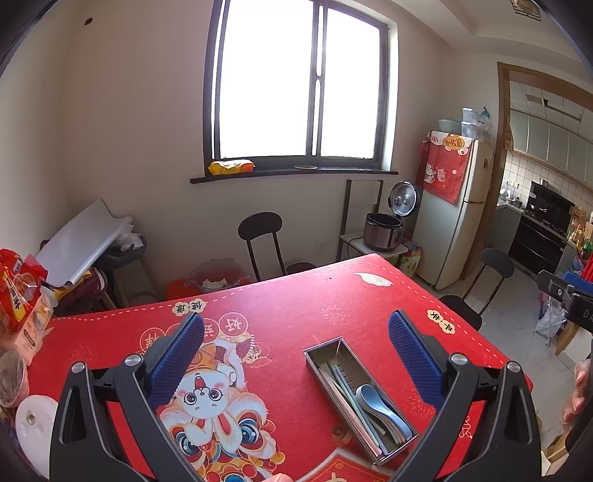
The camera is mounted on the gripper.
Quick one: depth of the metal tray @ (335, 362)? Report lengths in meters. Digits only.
0.452
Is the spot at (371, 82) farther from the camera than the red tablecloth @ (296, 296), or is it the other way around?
spot at (371, 82)
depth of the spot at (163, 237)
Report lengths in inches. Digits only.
45.1
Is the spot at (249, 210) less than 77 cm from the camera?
Nope.
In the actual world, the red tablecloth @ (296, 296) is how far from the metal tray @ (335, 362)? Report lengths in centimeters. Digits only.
24.1
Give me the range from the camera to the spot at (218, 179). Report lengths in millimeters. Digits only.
1153
